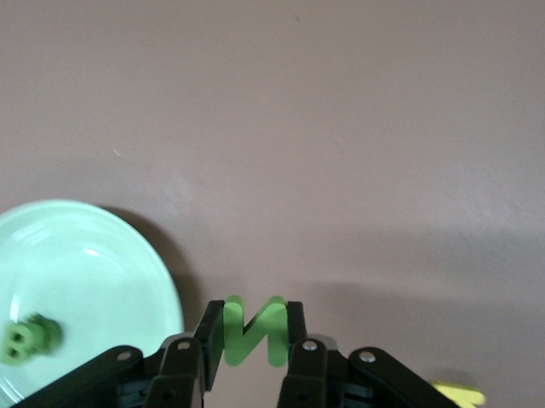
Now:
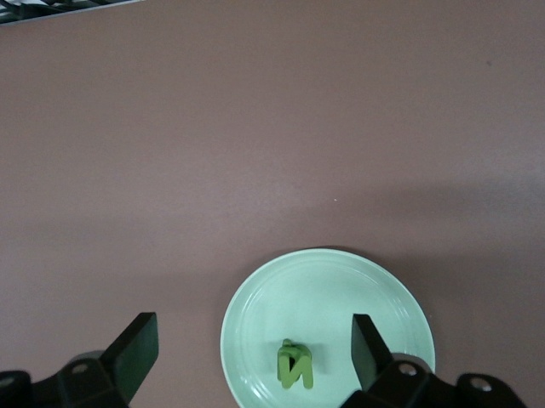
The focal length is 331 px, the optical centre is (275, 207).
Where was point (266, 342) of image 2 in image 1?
[12, 317]
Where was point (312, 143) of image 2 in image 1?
[102, 85]
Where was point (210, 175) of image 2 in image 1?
out of view
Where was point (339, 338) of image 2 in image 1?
[96, 319]
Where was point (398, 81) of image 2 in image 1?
[204, 27]
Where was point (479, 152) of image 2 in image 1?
[278, 116]
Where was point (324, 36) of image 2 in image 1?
out of view
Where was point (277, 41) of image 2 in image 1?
out of view
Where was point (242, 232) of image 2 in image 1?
[9, 180]
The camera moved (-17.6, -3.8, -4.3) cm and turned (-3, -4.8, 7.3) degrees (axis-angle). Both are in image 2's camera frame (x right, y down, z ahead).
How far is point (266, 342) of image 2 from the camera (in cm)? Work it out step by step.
In image 1: (12, 317)
Lens distortion: small
Corrected for the turn = (12, 317) rotated by (3, 4.8, -7.3) degrees = (72, 321)
Shift in x = 72 - 266 = -194 px
Pixels from centre = 72 - 275 = -203 px
Depth = (focal length * move right - pixels from centre * move ahead) / shift = (331 * (-17.6) - (-203) * (-4.3)) / (-194) = (-5825.6 - 872.9) / (-194) = -6698.5 / (-194) = 34.5 cm
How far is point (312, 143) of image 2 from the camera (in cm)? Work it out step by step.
In image 1: (102, 85)
Lens distortion: small
Corrected for the turn = (102, 85) rotated by (3, 4.8, -7.3) degrees = (118, 91)
Shift in x = 118 - 312 = -194 px
Pixels from centre = 118 - 275 = -157 px
Depth = (focal length * move right - pixels from centre * move ahead) / shift = (331 * (-17.6) - (-157) * (-4.3)) / (-194) = (-5825.6 - 675.1) / (-194) = -6500.7 / (-194) = 33.5 cm
